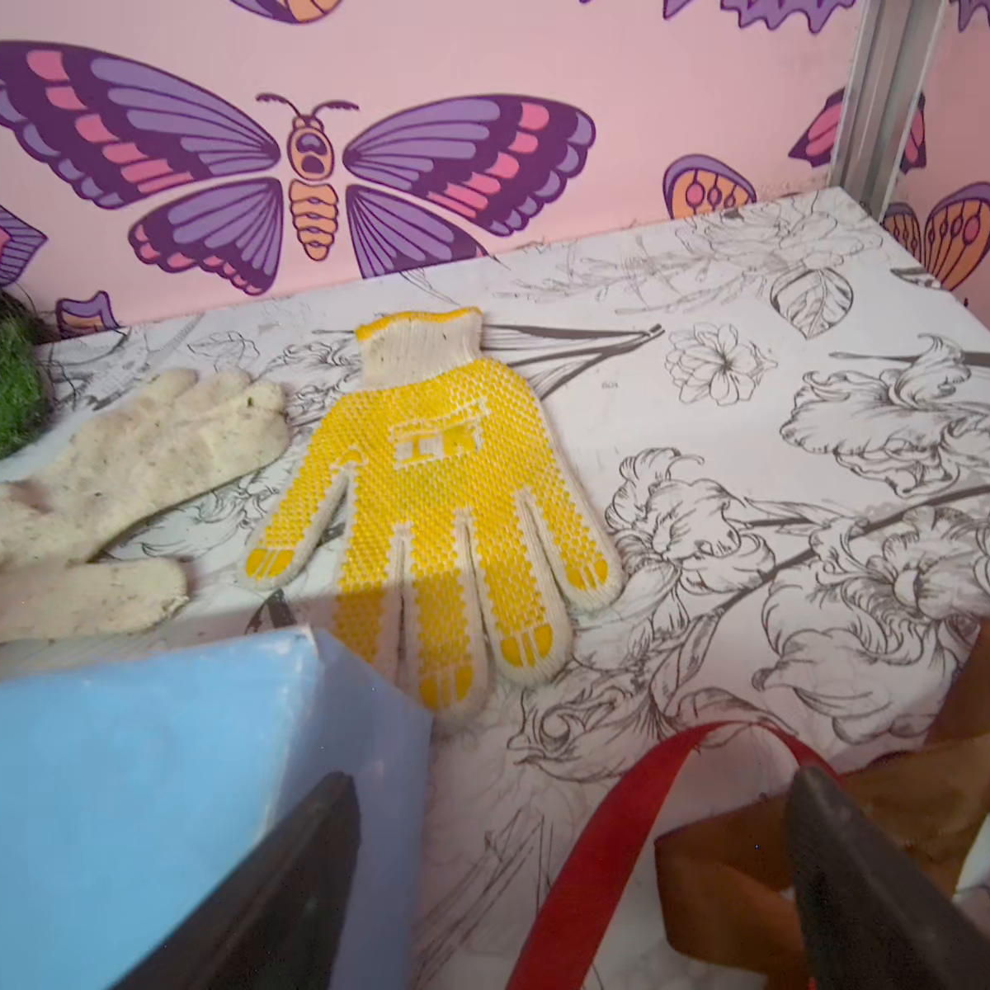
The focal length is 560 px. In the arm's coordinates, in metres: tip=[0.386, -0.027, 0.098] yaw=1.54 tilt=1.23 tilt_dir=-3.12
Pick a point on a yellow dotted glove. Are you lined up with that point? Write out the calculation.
Yellow dotted glove: pixel (475, 527)
Spot straight below the gripper: (610, 904)
Gap right in the image ~ -0.053 m
Gap up in the image ~ 0.125 m
Image right, in the arm's axes = (cos(yaw), sin(yaw)) = (cos(1.54), sin(1.54)) = (0.031, 1.000)
Image up, in the arm's axes = (-sin(yaw), cos(yaw)) = (-1.000, 0.031)
Move = gap right * image right + gap up * image up = -0.053 * (0.031, 1.000) + 0.125 * (-1.000, 0.031) = (-0.127, -0.049) m
New position = tip + move = (0.386, -0.027) + (-0.127, -0.049) = (0.259, -0.076) m
Length of the move = sqrt((-0.127)**2 + (-0.049)**2) = 0.136 m
Lined up (within 0.02 m)? 0.136 >= 0.02, so no
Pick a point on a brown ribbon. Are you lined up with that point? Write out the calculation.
Brown ribbon: pixel (926, 792)
Spot straight below the gripper: (610, 904)
Gap right in the image ~ 0.089 m
Gap up in the image ~ 0.022 m
Image right, in the arm's axes = (cos(yaw), sin(yaw)) = (cos(1.54), sin(1.54)) = (0.031, 1.000)
Image up, in the arm's axes = (-sin(yaw), cos(yaw)) = (-1.000, 0.031)
Move = gap right * image right + gap up * image up = 0.089 * (0.031, 1.000) + 0.022 * (-1.000, 0.031) = (-0.019, 0.090) m
New position = tip + move = (0.386, -0.027) + (-0.019, 0.090) = (0.367, 0.063) m
Length of the move = sqrt((-0.019)**2 + 0.090**2) = 0.092 m
Lined up (within 0.02 m)? 0.092 >= 0.02, so no
